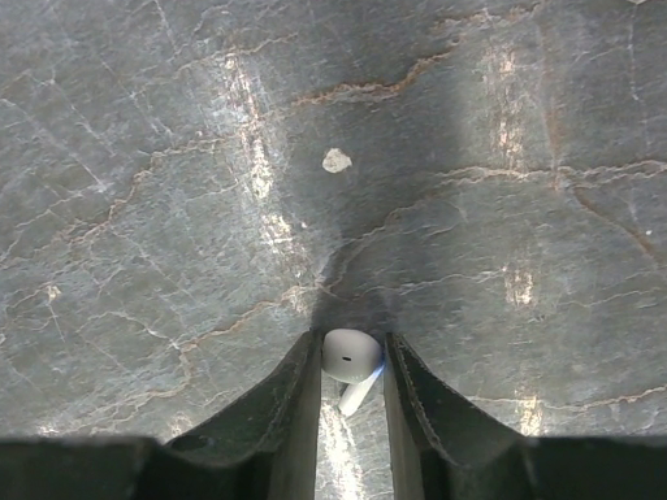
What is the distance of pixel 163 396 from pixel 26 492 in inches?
5.76

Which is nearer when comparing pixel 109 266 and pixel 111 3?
pixel 111 3

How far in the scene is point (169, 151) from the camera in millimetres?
137

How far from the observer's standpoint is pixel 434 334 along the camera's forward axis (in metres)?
0.15

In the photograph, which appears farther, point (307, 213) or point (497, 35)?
point (307, 213)

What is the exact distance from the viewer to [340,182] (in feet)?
0.44

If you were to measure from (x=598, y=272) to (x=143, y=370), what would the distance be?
14.1 centimetres

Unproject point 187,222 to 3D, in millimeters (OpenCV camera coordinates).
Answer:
(-40, -7, 144)

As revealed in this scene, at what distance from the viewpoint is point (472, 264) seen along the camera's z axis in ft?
0.45

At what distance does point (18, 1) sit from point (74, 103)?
0.081 ft

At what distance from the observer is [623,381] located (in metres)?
0.14

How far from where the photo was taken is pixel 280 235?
5.57 inches

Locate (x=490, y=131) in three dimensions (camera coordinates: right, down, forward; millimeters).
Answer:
(38, -29, 123)

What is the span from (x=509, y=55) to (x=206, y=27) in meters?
0.07

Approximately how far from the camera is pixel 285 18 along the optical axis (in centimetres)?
12.0

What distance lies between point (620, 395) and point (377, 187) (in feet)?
0.32

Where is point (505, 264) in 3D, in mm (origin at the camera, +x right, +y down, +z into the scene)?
(46, 4, 135)

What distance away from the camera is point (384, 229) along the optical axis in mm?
136

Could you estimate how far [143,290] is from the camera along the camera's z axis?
0.15 meters

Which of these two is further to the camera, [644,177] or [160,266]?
[160,266]

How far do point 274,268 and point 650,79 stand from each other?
0.343ft
